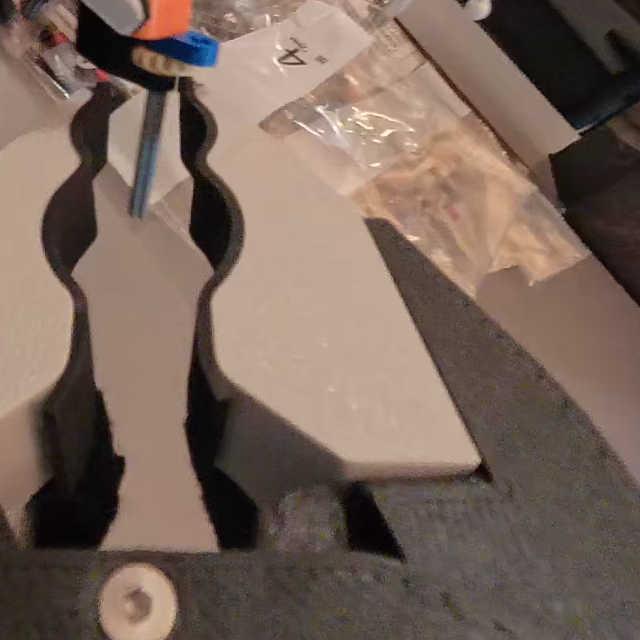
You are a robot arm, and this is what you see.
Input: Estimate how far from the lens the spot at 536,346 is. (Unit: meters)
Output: 0.423 m.
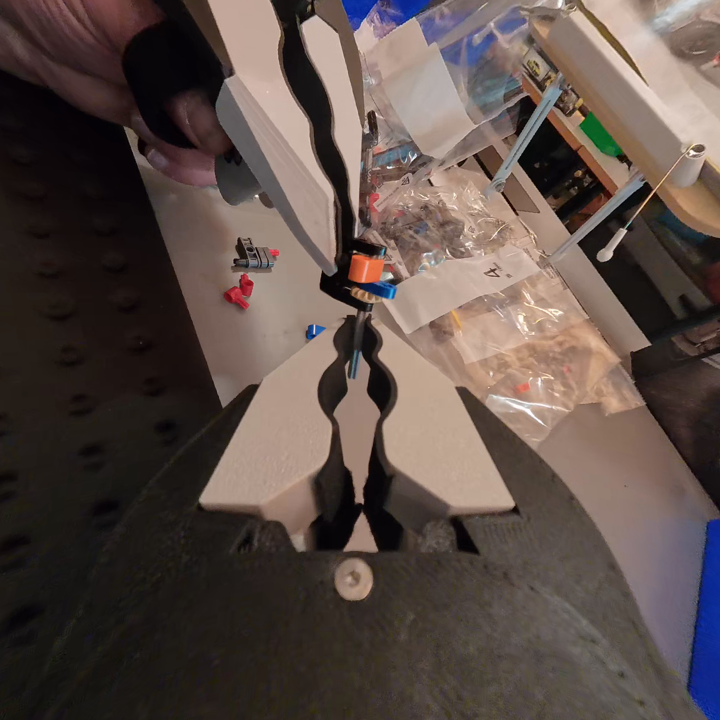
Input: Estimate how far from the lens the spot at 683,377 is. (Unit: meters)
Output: 0.402 m.
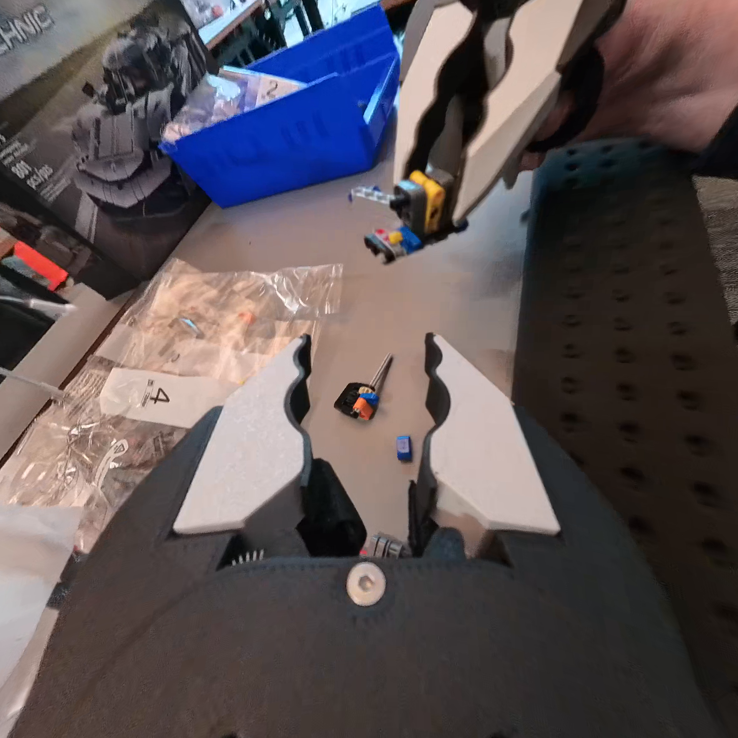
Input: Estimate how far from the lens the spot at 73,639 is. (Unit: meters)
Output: 0.047 m.
